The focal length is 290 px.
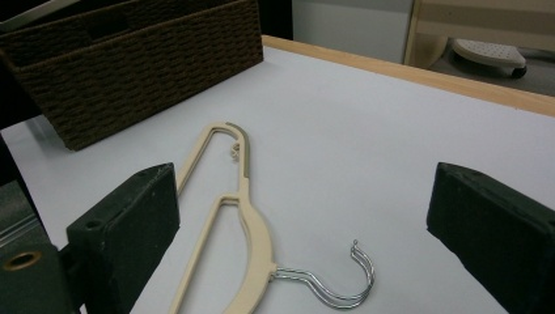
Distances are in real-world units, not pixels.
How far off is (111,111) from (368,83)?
0.394 meters

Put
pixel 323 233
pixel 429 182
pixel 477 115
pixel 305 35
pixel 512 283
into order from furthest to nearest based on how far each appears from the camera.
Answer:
pixel 305 35 > pixel 477 115 > pixel 429 182 > pixel 323 233 > pixel 512 283

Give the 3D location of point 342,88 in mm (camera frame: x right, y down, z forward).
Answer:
(105, -110, 457)

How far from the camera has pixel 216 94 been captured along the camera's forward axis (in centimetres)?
48.9

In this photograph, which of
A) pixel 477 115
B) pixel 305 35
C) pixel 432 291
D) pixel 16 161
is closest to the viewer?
pixel 432 291

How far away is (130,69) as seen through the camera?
1.321 ft

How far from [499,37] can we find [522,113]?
1.111 m

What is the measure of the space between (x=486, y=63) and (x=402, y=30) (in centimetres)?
56.4

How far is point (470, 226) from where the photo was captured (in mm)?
79

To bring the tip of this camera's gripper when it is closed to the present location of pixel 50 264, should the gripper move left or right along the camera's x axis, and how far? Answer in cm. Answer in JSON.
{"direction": "left", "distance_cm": 5.3}

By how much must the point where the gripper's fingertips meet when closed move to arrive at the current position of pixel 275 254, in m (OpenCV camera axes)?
(-0.010, 0.079, 0.137)

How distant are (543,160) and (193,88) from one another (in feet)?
1.560

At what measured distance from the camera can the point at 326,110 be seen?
41.4cm

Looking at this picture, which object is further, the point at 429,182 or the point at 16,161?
the point at 16,161

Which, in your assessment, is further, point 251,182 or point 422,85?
point 422,85

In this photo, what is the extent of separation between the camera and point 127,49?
391 mm

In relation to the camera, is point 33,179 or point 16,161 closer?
point 33,179

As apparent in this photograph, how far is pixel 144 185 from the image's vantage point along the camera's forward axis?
79 mm

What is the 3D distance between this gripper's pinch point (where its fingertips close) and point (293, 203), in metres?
0.183

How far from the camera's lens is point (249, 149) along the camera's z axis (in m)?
0.360

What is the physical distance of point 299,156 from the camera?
34.4 centimetres

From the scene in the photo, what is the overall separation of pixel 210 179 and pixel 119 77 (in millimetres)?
211

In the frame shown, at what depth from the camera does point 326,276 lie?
22.9cm

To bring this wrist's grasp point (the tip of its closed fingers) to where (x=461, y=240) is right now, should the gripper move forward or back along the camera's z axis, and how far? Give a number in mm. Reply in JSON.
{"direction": "back", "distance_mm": 30}

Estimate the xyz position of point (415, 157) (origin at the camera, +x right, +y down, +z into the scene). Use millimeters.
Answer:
(156, 1, 319)

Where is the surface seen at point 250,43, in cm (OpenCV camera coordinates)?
(-4.9, -21.2, 53.4)

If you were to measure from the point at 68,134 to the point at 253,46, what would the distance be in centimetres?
33.7
